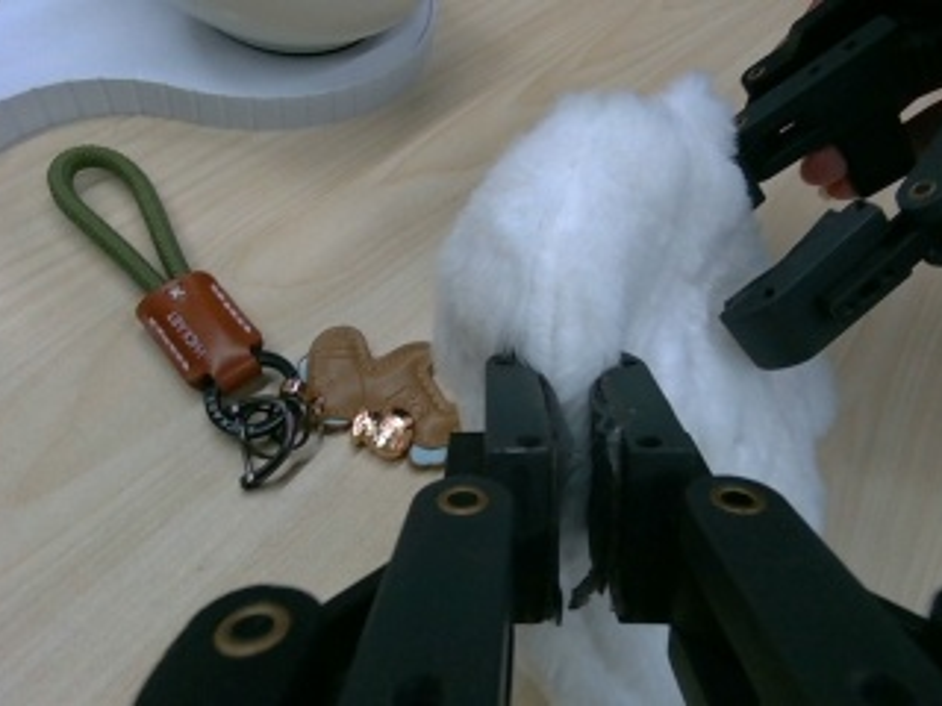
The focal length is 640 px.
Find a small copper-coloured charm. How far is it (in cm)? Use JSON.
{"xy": [381, 430], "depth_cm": 19.6}
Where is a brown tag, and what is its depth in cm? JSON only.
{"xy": [195, 322], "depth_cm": 19.1}
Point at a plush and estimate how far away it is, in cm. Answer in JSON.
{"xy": [601, 248], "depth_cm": 12.0}
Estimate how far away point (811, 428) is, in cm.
18.3
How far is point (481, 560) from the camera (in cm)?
6.1
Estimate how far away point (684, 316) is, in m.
0.149
